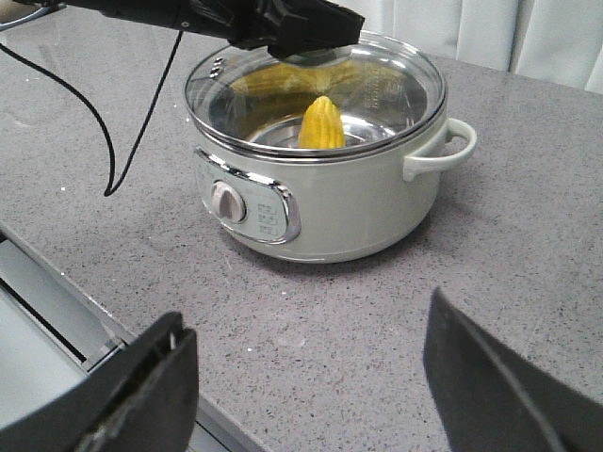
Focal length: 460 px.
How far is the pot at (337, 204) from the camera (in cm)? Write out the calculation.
True size ≈ 24.0 cm
Opposite edges: (195, 164), (474, 132)
Size in the image = √((474 − 195)² + (164 − 132)²) = 281 px
Depth = focal length × true size / size in the image = 460 × 24.0 / 281 = 39.3 cm
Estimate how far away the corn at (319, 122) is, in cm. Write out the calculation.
True size ≈ 4.0 cm
Opposite edges: (302, 122), (341, 122)
Size in the image = 341 − 302 = 39 px
Depth = focal length × true size / size in the image = 460 × 4.0 / 39 = 47.2 cm
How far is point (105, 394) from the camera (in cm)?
7.7
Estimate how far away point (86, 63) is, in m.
0.845
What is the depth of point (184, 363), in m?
0.106
